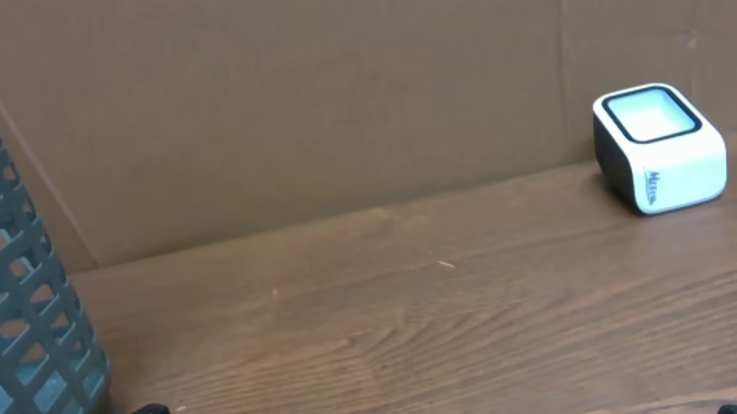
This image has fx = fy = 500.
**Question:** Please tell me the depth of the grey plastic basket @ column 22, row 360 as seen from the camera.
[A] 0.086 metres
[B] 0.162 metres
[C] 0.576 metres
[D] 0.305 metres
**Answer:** [D]

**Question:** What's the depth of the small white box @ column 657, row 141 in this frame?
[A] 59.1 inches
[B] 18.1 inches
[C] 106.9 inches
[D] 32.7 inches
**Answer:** [B]

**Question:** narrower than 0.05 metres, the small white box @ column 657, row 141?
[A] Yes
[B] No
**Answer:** [B]

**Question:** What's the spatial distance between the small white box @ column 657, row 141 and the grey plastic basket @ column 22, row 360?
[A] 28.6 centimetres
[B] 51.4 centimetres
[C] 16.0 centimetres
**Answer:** [B]

